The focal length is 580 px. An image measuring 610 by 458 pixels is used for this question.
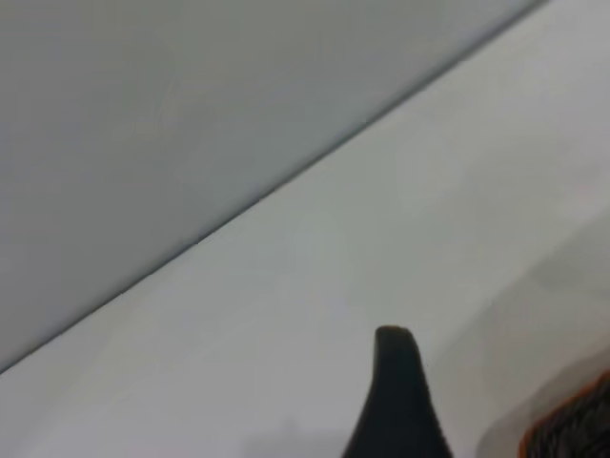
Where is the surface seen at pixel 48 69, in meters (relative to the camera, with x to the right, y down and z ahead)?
(-0.173, -0.109, 0.386)

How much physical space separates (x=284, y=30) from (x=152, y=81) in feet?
0.38

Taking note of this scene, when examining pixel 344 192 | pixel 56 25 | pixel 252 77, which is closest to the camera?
pixel 56 25

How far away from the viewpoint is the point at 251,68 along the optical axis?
1.598 ft

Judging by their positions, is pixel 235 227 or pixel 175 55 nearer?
pixel 175 55

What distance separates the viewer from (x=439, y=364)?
0.52 meters

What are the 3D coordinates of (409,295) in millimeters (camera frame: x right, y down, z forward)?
(92, 56, 547)

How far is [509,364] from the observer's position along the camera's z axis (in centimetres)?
51.7

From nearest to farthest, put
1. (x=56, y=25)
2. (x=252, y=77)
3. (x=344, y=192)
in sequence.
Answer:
(x=56, y=25) → (x=252, y=77) → (x=344, y=192)

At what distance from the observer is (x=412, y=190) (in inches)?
23.15

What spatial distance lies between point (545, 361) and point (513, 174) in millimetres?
185

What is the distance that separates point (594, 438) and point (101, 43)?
432 mm

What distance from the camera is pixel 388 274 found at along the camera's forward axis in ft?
1.83

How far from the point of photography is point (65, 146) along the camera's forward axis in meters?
0.44

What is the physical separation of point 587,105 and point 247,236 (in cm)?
37.5

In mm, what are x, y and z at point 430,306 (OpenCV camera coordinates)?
(110, 66, 542)

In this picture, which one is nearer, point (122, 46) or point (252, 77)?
point (122, 46)

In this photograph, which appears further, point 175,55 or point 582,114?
point 582,114

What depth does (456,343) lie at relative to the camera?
52.7cm

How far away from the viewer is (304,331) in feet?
1.77

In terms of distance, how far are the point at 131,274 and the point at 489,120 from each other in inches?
15.99

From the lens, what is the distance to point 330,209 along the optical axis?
23.10 inches

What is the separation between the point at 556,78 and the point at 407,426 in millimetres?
621
